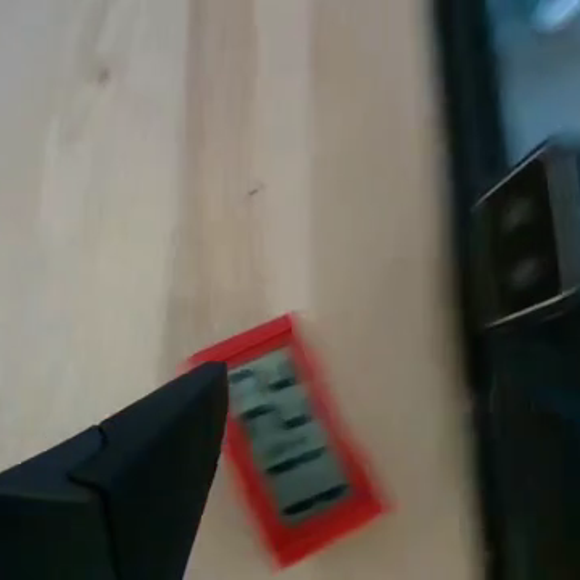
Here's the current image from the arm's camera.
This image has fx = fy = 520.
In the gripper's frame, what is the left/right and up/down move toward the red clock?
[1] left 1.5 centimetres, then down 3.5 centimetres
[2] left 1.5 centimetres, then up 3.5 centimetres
[1] left 1.5 centimetres, then down 3.5 centimetres
